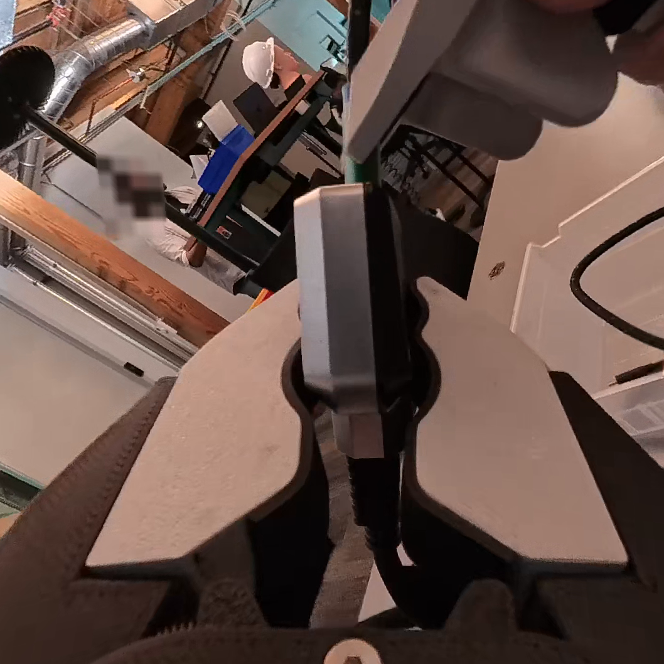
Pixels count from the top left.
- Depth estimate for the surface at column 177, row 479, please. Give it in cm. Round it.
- approximately 8 centimeters
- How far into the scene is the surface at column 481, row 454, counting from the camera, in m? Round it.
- approximately 0.08 meters
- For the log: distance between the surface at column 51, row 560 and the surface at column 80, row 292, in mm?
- approximately 5000 millimeters
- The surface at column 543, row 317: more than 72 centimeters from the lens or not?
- no
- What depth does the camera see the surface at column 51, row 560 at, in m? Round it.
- approximately 0.07 meters
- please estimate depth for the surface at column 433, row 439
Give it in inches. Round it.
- approximately 3 inches
